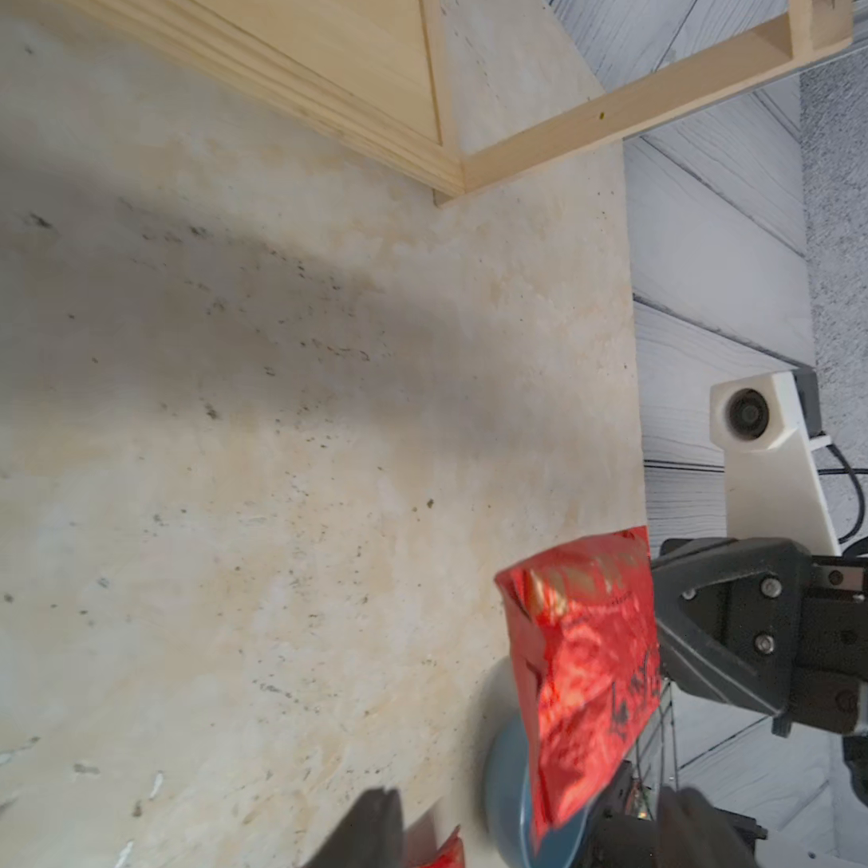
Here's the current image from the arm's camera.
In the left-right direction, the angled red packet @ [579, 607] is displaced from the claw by 15 millimeters to the right.
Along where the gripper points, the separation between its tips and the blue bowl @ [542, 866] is 156 millimeters.
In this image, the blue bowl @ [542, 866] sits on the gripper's right.
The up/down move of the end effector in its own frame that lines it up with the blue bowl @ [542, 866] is 282 millimeters down.
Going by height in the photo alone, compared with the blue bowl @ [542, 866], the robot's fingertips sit higher.
